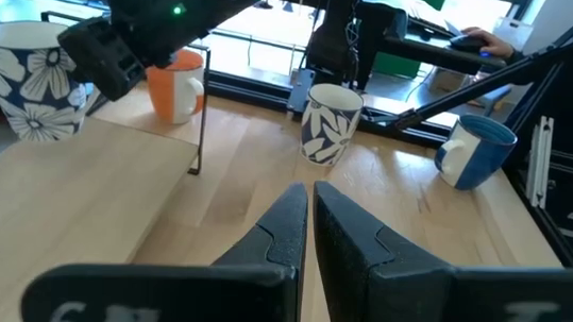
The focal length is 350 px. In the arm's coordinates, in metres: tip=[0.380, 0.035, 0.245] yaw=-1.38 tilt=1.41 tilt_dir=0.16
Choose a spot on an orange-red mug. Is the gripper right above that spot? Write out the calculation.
Orange-red mug: pixel (175, 88)
Where the gripper would land: below the image
Gap right in the image ~ -0.134 m
Gap up in the image ~ 0.393 m
Image right, in the arm's axes = (cos(yaw), sin(yaw)) = (cos(-1.38), sin(-1.38)) = (0.190, -0.982)
Image up, in the arm's axes = (-sin(yaw), cos(yaw)) = (0.982, 0.190)
Move = gap right * image right + gap up * image up = -0.134 * (0.190, -0.982) + 0.393 * (0.982, 0.190) = (0.360, 0.206) m
New position = tip + move = (0.380, 0.035) + (0.360, 0.206) = (0.740, 0.241) m
Distance to move = sqrt(0.360**2 + 0.206**2) = 0.415 m
Lined up (within 0.02 m)? 0.415 >= 0.02, so no
